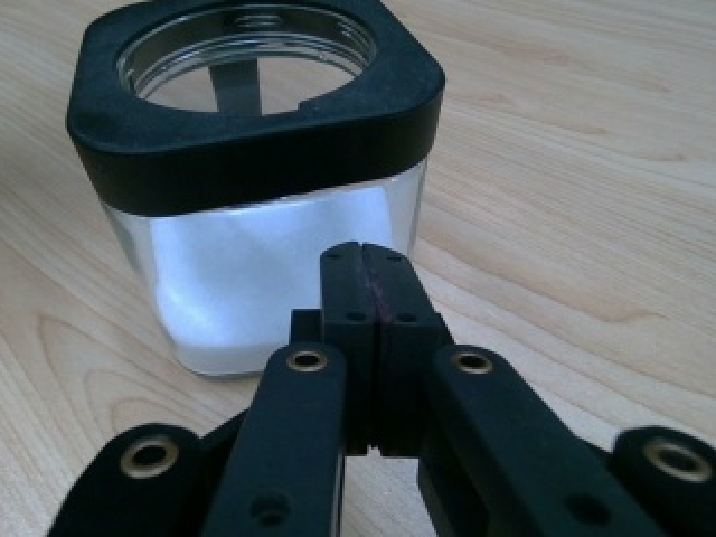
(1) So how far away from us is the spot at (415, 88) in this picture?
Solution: Approximately 91 mm
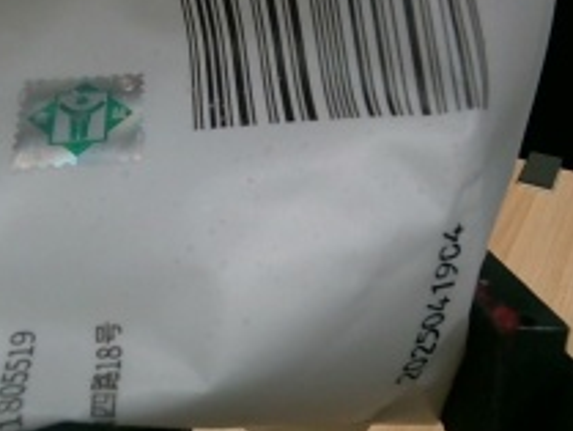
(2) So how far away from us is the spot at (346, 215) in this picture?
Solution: Approximately 58 mm
